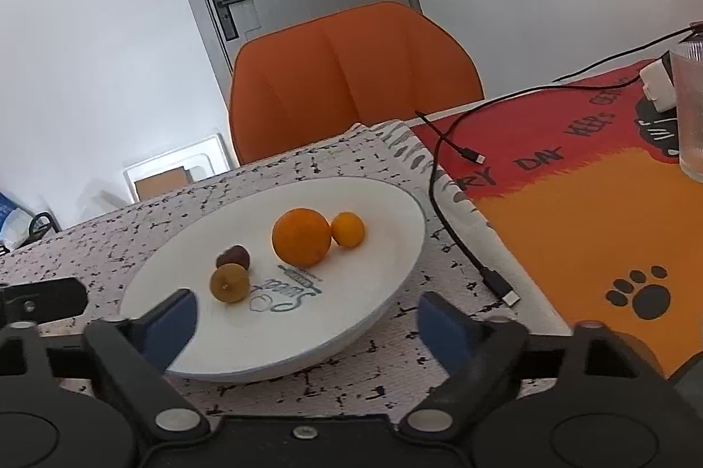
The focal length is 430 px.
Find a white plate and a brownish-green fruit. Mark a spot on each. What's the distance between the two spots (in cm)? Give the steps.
White plate: pixel (297, 316), depth ≈ 25.5 cm
Brownish-green fruit: pixel (230, 282), depth ≈ 27.7 cm
Gap across the image ≈ 4.8 cm
Depth gap = 27.7 - 25.5 = 2.2 cm
Straight-line distance = sqrt(gap across the image^2 + depth gap^2) = sqrt(4.8^2 + 2.2^2) = 5.3 cm
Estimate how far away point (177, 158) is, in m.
1.764
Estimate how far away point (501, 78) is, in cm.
118.4
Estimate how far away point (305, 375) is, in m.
0.216
